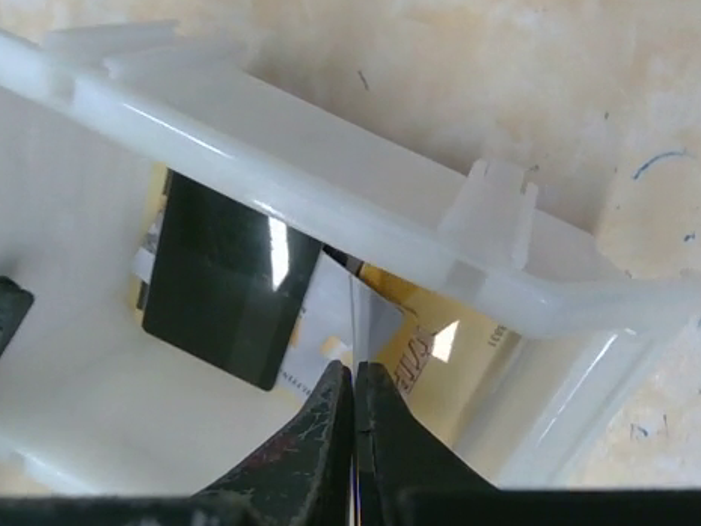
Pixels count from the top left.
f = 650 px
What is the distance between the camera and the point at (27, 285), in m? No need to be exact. Close to 0.20 m.
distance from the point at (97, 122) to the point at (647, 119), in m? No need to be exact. About 0.17 m, straight-line.
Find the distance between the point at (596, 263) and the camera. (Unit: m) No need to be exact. That's 0.21 m.
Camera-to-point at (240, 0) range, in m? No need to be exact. Its depth is about 0.24 m.
